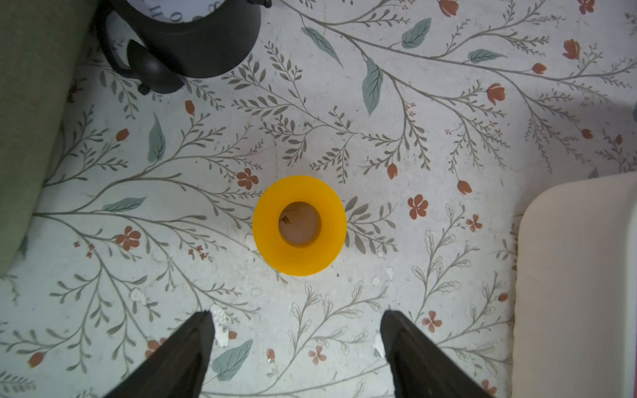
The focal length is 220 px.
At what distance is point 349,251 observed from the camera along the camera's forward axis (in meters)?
0.164

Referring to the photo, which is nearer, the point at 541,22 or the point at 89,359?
the point at 89,359

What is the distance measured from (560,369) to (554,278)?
47mm

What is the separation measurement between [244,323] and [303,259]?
0.216ft

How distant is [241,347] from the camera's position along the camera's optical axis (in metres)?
0.156

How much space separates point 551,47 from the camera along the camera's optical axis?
0.573ft

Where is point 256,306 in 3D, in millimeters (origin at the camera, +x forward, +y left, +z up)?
(158, 33, -73)

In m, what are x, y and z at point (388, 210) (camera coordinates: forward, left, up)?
(0.166, -0.064, -0.010)

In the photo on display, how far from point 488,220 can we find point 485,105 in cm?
8.3

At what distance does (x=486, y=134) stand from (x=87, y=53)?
29.9 cm

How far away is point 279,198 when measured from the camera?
138 mm

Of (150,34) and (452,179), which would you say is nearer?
(150,34)

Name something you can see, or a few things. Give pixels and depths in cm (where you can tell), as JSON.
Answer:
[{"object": "black-rimmed gauge", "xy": [192, 41], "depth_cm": 12.9}, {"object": "box", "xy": [579, 275]}]

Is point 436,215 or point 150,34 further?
point 436,215

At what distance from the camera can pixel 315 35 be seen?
0.549 ft

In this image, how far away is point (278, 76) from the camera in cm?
16.5

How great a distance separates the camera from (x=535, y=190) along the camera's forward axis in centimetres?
17.3

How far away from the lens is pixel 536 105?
0.566ft
